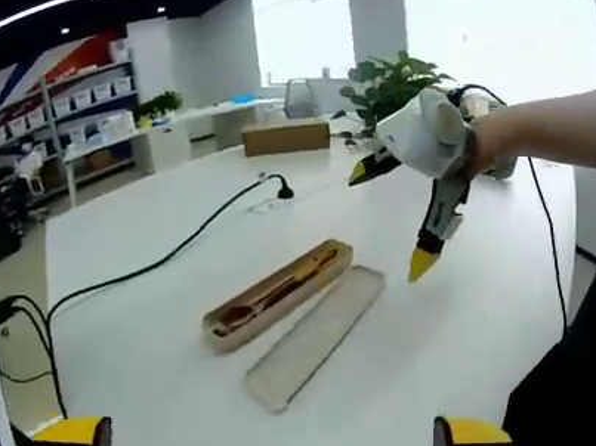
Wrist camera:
Q1. Taking 68cm as the threshold, is the surface at x=445, y=346 beyond it from the camera?
A1. no

Q2. Which one is farther, camera-wise: the cardboard box at x=286, y=138 or the case at x=221, y=331?
A2. cardboard box

Q3. Tell me the distance from the viewpoint to the plant at x=391, y=84. (Unit: centimetres) Digits only.
A3. 94.1

Q4. Tell me the distance from the viewpoint to the surface at x=201, y=206. (Unit: centimetres) Digits only.
A4. 70.2

Q5. How far is the surface at x=45, y=158 from where the picture was taken in centimetres? Digits only.
A5. 318.5

Q6. Find the distance between the plant at x=391, y=84 and the cardboard box at x=286, y=138. (Unit: centimetres) Digits only.
A6. 40.0

Q7. Report the depth difference of the surface at x=263, y=55 with respect to the surface at x=178, y=352. (Unit: centimetres) Digits only.
A7. 351.0

